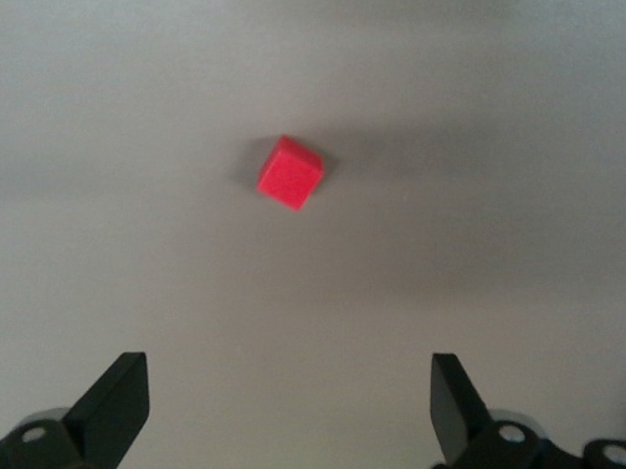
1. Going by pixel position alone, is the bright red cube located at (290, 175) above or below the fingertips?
Above
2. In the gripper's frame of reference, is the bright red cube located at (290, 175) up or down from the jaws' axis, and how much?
Up: 0.066 m
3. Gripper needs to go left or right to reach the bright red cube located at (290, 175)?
Left
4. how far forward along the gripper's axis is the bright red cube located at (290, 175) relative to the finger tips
Roughly 0.178 m
